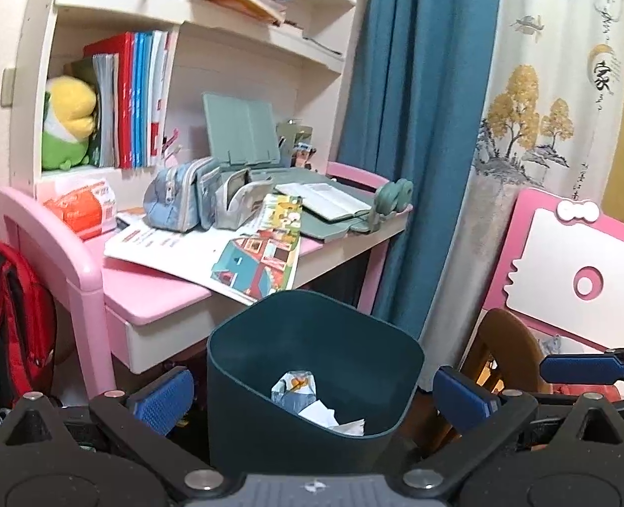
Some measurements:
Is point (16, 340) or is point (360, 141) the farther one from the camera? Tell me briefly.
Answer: Farther: point (360, 141)
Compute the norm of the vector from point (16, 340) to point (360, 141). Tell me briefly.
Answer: That's roughly 1.22 metres.
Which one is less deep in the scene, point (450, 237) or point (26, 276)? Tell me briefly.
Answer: The nearer one is point (26, 276).
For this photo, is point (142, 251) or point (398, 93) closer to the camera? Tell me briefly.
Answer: It's point (142, 251).
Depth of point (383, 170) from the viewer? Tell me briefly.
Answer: Looks like 1.33 metres.
